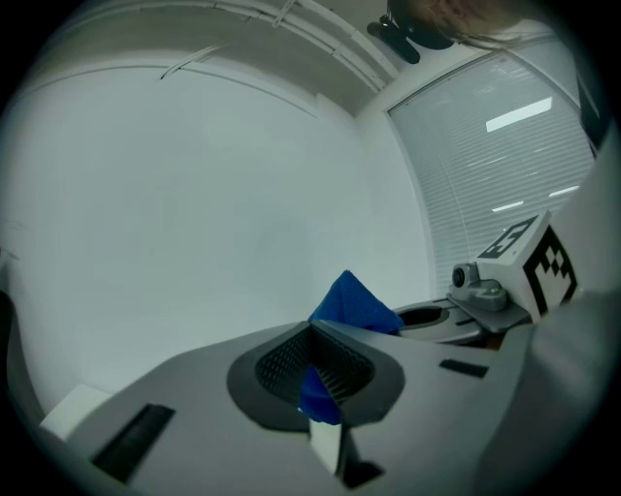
In this photo, does the point at [224, 212] lie less than 20 cm from the point the shot was taken from? (Y/N) N
How far back from the lens is the point at [247, 128]? Tell me briefly. I'd estimate 48.6 cm.
How far is it from the point at [351, 262] over to the point at [216, 124]? Tell me briefly. approx 81.9 cm
Need depth of the point at [351, 262] from the camera. Tell me briefly. Looks like 65.9 cm.
does the point at [249, 257] sit closer to the lens than the point at [322, 115] does
(Y/N) Y
Estimate how far from the lens the point at [207, 249] is. Tell me briefly. It's roughly 35.3 cm from the lens.
Give the 3D distance separating the point at [207, 249] and the point at [322, 115]. Tell me briefly. Just about 110.4 cm.
